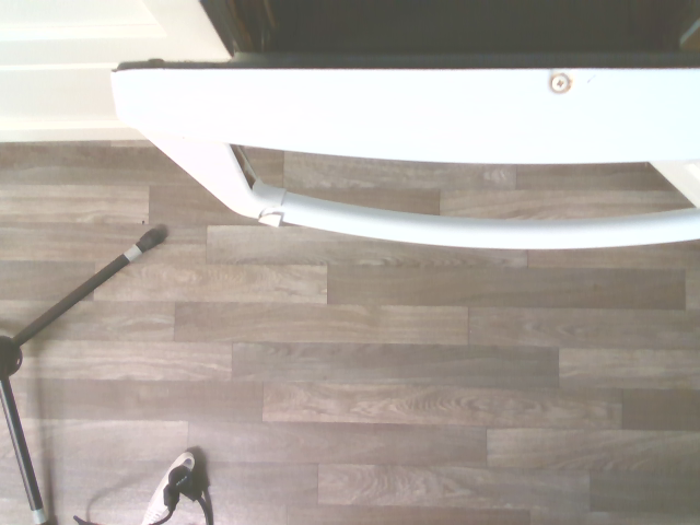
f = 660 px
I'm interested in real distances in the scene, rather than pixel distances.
distance between pixel [674, 194] and pixel [273, 196] ... 106 centimetres
camera-to-pixel [273, 196] distance ... 43 centimetres
pixel [674, 194] range from camera ... 126 centimetres
